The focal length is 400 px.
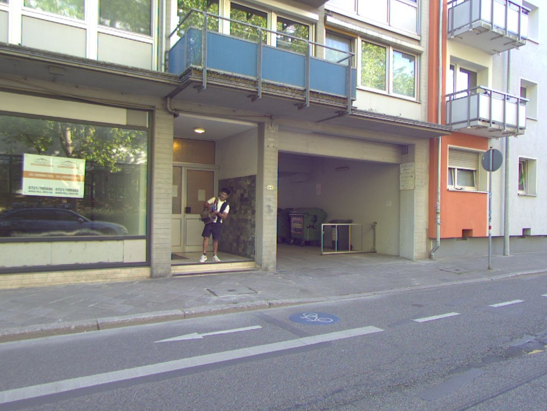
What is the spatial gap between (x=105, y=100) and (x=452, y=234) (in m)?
11.1

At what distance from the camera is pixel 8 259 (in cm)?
687

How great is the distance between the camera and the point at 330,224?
1454 cm

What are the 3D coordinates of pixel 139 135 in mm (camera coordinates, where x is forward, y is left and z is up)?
(8605, 2883, 1442)

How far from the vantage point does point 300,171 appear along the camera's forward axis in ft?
55.8

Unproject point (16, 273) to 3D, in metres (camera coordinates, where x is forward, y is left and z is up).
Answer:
(6.85, 4.47, -1.14)

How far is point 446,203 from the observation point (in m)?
12.8

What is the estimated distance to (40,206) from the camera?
19143mm

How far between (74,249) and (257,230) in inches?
155

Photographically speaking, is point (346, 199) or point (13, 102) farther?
point (346, 199)

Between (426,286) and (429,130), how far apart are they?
4969 mm

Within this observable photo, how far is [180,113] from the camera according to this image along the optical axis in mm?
8765

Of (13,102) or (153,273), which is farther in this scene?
(153,273)

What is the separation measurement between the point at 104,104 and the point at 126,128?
2.34 ft

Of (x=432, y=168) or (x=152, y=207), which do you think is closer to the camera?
(x=152, y=207)

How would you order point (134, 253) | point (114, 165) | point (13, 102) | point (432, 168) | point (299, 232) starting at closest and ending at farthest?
point (13, 102) → point (134, 253) → point (114, 165) → point (432, 168) → point (299, 232)

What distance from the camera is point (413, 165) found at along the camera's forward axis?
12257 mm

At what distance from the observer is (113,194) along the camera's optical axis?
36.8 ft

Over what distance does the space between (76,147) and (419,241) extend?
10.3 m

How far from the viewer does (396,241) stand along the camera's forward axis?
12752mm

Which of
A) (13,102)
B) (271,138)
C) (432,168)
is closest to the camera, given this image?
(13,102)

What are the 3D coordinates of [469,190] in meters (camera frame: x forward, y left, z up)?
(13.41, -6.41, 0.48)

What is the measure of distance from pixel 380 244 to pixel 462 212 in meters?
2.80
